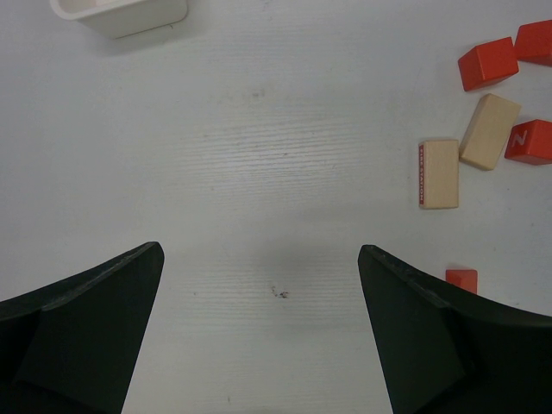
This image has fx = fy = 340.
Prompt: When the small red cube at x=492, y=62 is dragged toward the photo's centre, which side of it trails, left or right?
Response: Right

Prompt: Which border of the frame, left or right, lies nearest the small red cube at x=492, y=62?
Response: Right

